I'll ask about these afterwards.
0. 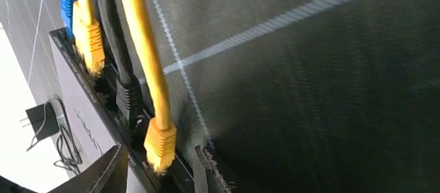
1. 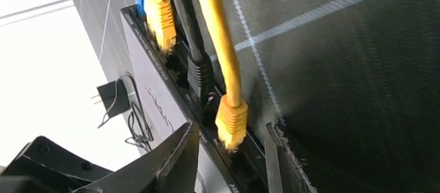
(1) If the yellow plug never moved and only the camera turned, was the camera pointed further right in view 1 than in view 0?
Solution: no
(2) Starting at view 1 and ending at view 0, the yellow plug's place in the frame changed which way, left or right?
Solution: left
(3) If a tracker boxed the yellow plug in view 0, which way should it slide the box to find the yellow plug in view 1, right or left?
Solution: right
